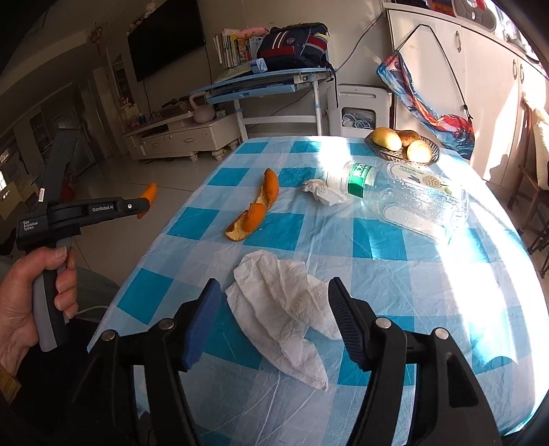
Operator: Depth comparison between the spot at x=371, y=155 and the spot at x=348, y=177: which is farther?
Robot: spot at x=371, y=155
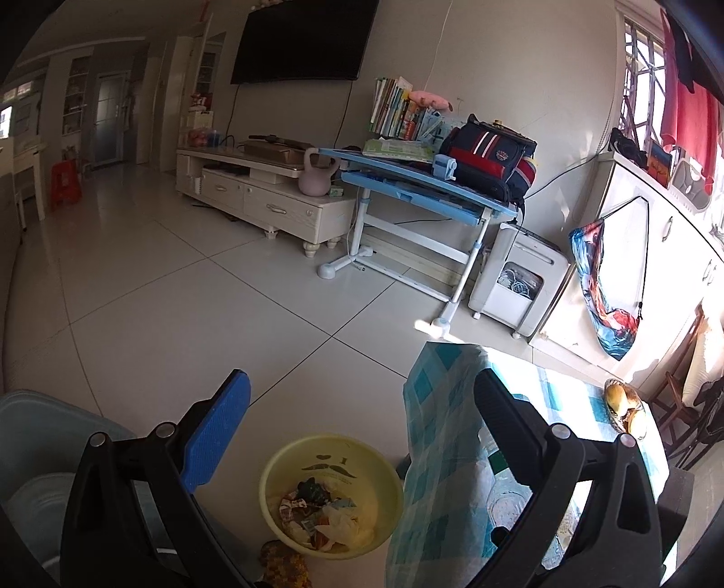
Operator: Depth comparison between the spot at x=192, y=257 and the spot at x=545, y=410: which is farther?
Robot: spot at x=192, y=257
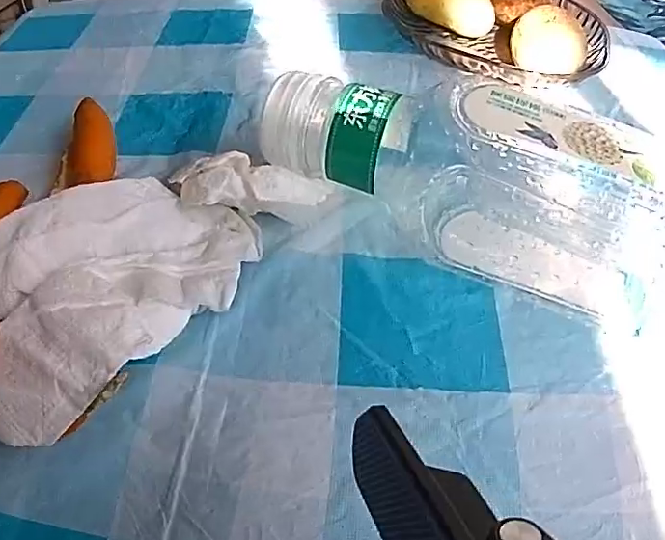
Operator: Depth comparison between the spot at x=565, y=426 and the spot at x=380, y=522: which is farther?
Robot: spot at x=565, y=426
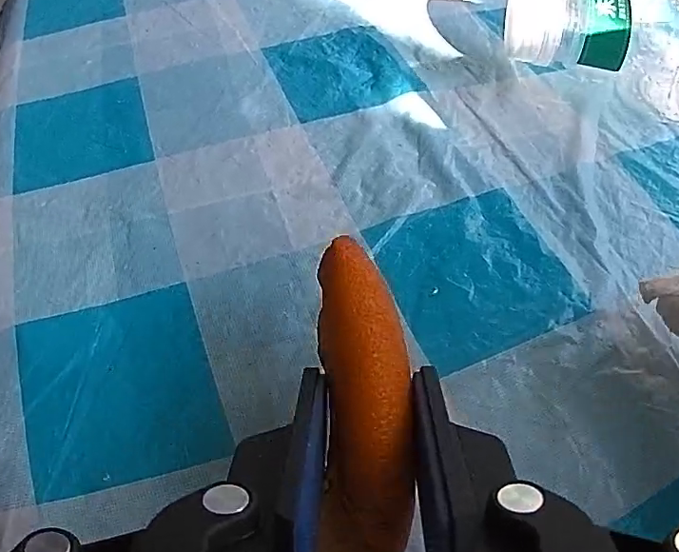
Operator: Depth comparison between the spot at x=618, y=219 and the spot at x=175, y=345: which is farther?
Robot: spot at x=618, y=219
